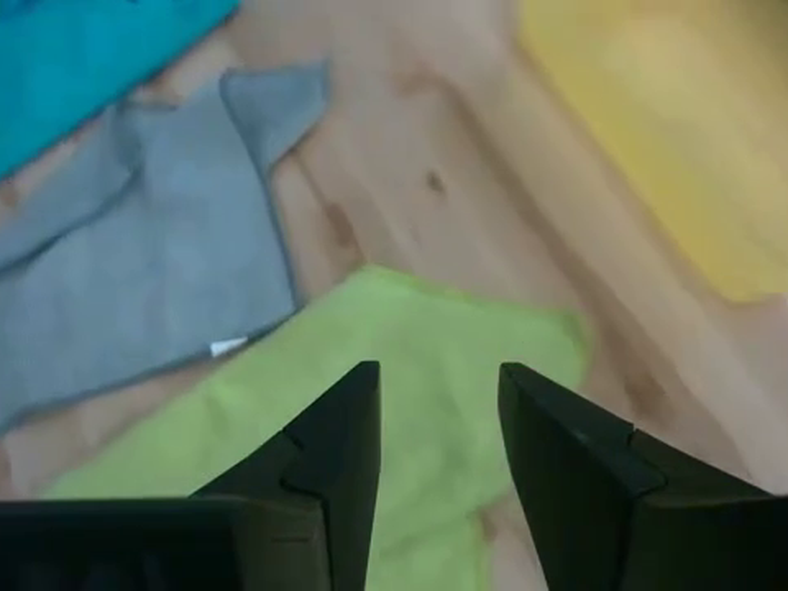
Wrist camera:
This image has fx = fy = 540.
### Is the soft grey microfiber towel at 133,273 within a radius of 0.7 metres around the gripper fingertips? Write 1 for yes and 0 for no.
1

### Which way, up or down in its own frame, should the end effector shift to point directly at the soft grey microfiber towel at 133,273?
Down

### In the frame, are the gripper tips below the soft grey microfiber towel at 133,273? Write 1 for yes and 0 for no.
1

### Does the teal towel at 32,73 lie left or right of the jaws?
Left

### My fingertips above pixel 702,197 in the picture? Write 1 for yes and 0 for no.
0

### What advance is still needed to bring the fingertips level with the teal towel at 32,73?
0.330 metres

